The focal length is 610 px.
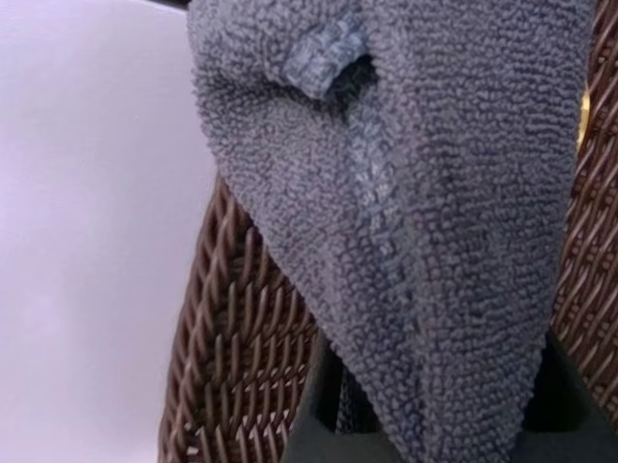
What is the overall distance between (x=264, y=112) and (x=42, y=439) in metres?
0.22

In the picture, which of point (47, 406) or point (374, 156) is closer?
point (374, 156)

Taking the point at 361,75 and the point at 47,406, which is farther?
the point at 47,406

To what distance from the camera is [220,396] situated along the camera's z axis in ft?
0.68

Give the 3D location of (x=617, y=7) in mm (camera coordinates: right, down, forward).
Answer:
(101, -74, 192)

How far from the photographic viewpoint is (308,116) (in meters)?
0.06

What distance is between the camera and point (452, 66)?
0.06 meters

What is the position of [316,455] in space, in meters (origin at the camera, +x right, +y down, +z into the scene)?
(0.001, 0.023, 0.060)

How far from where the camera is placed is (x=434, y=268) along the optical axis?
0.182 ft

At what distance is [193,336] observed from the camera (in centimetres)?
19.2

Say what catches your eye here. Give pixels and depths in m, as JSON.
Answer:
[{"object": "cloth", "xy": [417, 207], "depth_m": 0.055}]

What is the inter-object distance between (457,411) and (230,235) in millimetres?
129

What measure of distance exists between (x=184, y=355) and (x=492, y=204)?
6.19 inches

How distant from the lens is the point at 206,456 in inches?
8.38

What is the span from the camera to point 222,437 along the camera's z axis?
21.4 cm

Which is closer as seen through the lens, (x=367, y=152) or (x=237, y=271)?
(x=367, y=152)

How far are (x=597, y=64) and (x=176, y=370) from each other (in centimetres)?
17.2

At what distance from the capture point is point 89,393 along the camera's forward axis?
0.802 ft
